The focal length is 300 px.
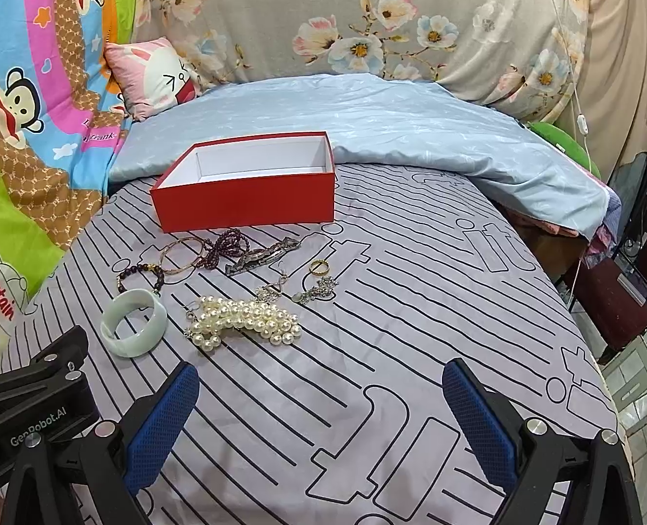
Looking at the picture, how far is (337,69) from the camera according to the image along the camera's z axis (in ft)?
3.46

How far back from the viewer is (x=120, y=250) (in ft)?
1.10

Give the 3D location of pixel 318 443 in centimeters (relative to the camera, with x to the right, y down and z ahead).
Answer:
(-0.3, 11.9, 17.5)

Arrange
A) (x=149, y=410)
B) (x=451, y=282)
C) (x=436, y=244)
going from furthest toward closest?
(x=436, y=244) → (x=451, y=282) → (x=149, y=410)

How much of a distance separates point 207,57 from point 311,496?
1.37m

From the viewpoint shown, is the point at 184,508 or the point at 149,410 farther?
the point at 184,508

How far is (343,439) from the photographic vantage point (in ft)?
0.58

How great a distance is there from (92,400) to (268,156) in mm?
466

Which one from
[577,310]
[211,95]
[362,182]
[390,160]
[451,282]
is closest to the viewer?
[451,282]

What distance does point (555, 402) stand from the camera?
0.18m

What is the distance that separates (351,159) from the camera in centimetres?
49.7

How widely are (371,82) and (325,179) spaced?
93.4cm

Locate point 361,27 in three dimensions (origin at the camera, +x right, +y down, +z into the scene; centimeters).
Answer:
(14.6, -91.2, 89.9)

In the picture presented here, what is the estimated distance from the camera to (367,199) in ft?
1.34

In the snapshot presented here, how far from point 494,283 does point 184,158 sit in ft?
1.52

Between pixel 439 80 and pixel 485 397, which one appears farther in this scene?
pixel 439 80

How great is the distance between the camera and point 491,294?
0.27 meters

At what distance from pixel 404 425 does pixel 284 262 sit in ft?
0.65

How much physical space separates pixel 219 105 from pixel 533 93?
117.6cm

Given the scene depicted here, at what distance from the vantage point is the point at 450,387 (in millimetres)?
102

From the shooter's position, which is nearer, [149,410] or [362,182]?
[149,410]

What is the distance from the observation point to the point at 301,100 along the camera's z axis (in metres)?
0.83

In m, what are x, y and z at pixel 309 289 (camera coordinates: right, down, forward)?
(-0.014, 0.025, 0.285)
